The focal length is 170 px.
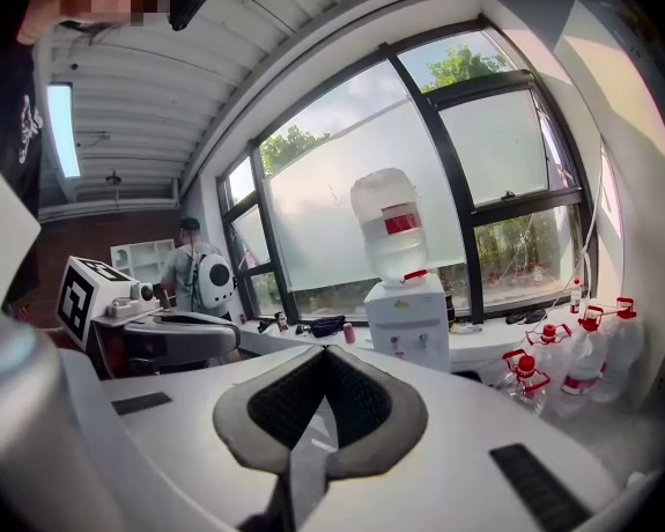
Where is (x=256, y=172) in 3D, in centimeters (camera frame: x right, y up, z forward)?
(-86.5, 106.4, 175.9)

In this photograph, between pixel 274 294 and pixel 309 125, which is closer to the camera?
pixel 309 125

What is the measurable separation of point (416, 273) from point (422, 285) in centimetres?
5.1

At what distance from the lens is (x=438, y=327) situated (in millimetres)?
582

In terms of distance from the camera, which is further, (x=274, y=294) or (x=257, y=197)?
(x=274, y=294)

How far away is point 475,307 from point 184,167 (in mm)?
3865

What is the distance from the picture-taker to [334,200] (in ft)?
4.676

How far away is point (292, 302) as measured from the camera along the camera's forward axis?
1.895 m

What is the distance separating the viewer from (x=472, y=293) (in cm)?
94.8

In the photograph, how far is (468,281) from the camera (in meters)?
0.957

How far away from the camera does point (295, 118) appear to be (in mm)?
1453

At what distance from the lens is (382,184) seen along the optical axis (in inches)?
24.74

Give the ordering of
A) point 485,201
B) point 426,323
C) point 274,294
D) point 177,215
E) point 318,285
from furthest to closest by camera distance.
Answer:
point 177,215
point 274,294
point 318,285
point 485,201
point 426,323

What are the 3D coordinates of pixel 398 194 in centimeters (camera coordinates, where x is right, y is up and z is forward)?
(25.1, 26.8, 61.8)

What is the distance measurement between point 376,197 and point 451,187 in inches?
25.73

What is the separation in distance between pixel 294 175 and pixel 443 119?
1.341 m

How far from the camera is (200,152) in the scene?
5.603ft

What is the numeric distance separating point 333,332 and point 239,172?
234.3cm

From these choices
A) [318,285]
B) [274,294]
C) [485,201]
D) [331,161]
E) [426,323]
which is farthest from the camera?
[274,294]

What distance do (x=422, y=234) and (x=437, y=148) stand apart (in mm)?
719

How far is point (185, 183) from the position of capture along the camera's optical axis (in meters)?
2.151

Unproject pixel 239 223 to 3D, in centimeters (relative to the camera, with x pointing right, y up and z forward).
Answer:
(-129.4, 59.2, 224.3)
